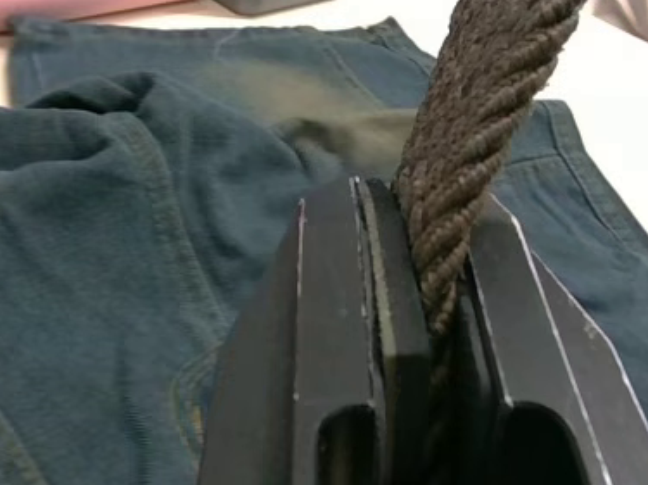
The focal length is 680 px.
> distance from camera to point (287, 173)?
about 322 mm
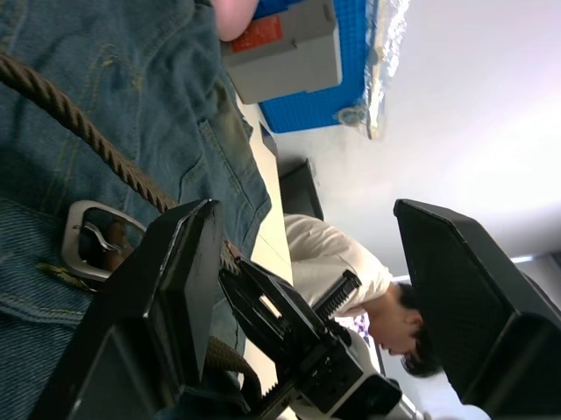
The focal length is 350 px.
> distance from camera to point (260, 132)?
about 658 mm
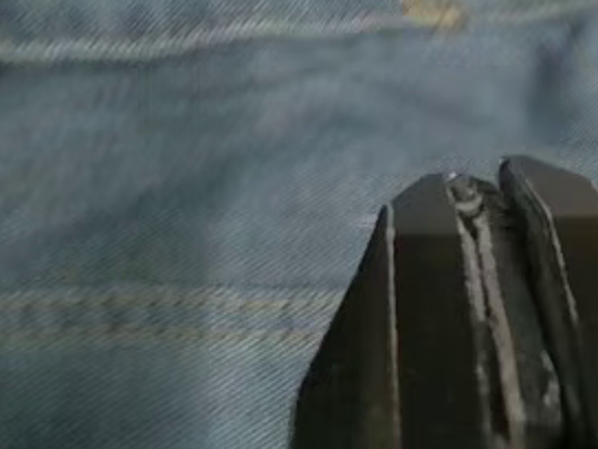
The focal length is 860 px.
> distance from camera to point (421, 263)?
about 71 mm
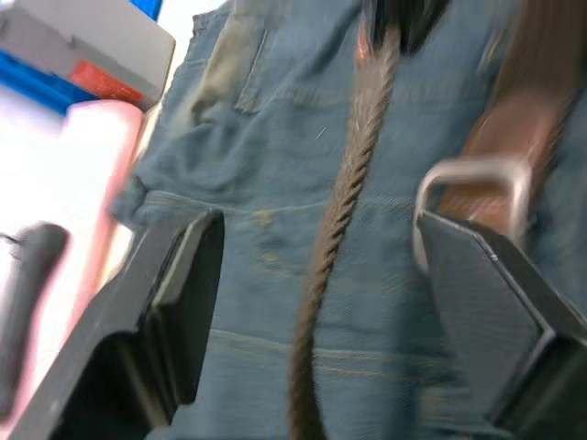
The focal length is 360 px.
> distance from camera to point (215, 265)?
about 85 mm
